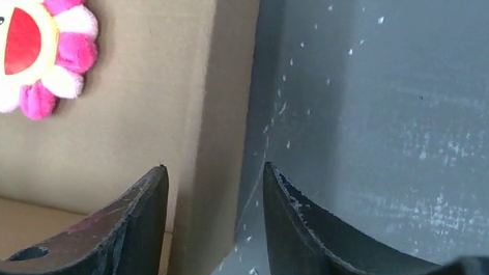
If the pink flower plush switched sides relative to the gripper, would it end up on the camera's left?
no
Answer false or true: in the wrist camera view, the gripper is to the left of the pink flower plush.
false
